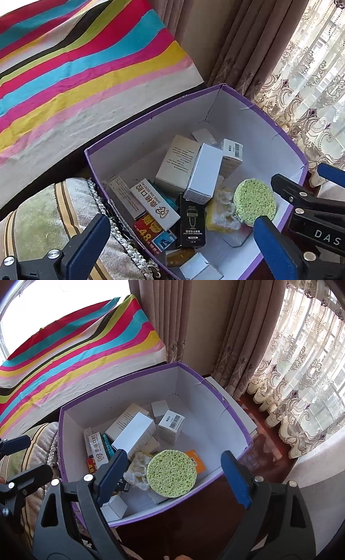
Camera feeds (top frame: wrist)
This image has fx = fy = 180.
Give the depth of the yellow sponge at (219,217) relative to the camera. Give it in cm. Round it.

about 24 centimetres

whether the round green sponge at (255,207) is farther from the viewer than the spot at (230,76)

no

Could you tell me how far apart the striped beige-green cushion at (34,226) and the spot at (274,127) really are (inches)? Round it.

about 16 inches

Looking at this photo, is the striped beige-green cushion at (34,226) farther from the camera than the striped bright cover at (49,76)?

no

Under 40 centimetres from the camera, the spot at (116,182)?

yes

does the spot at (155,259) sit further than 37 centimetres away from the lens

no

